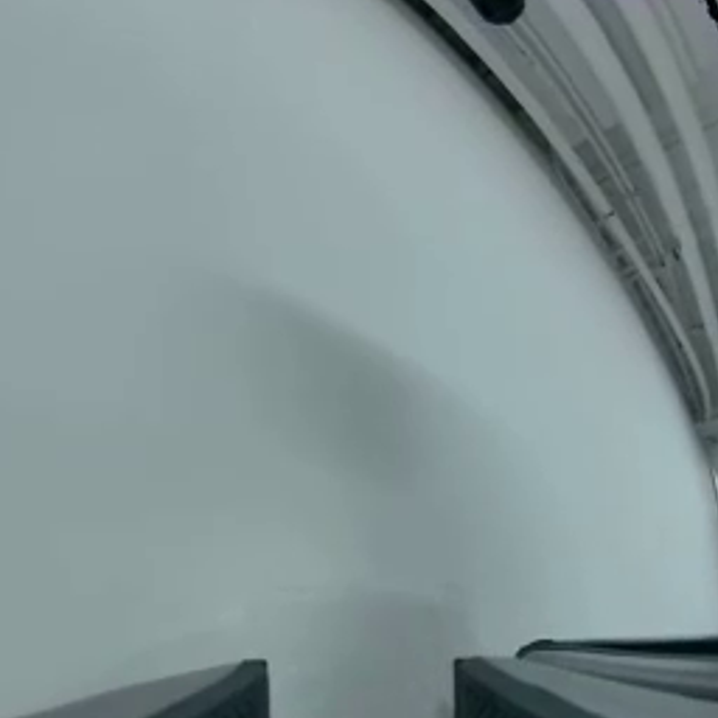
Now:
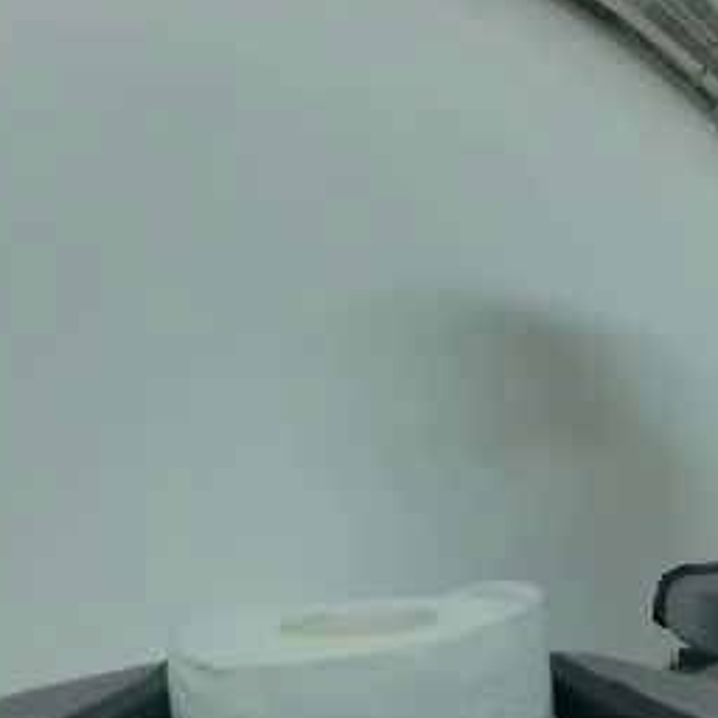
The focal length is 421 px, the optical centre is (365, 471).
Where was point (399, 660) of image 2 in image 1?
moved
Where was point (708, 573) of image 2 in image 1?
moved
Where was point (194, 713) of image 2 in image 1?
moved
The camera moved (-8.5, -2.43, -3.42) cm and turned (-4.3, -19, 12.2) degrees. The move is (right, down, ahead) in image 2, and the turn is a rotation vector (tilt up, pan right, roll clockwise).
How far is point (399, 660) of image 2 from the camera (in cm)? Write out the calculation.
In image 1: it moved, so can't triangulate
Estimated depth ≈ 5.4 cm
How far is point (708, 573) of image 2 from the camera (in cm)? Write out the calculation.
In image 1: it moved, so can't triangulate
Estimated depth ≈ 13.1 cm
